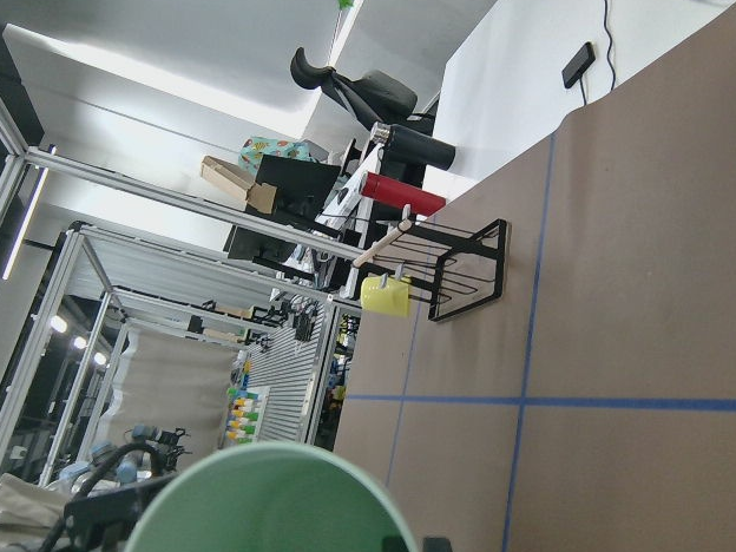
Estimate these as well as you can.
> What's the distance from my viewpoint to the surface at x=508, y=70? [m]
Looks like 1.221 metres.
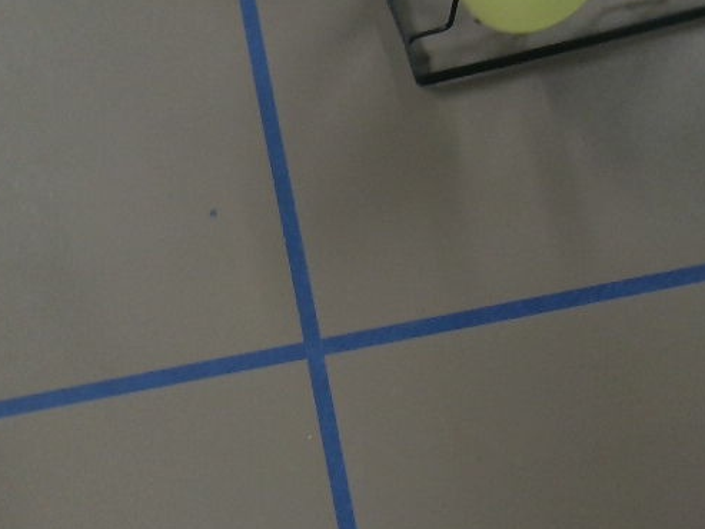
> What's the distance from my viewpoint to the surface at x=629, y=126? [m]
Looks like 0.391 metres.
